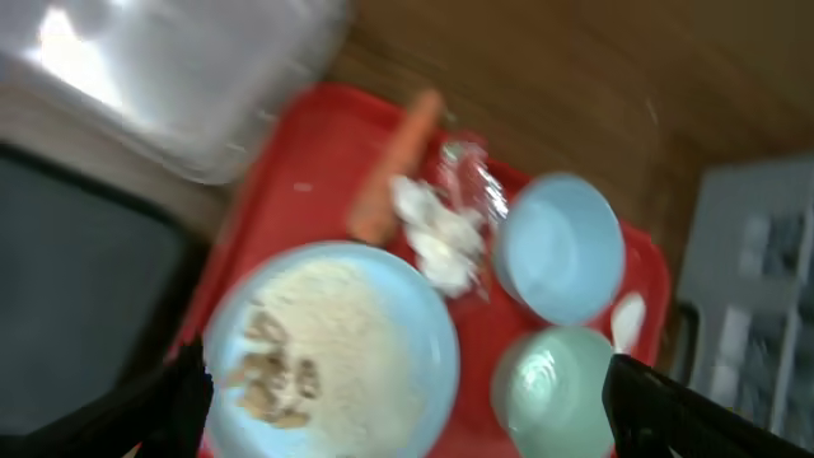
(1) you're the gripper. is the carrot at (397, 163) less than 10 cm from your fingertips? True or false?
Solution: False.
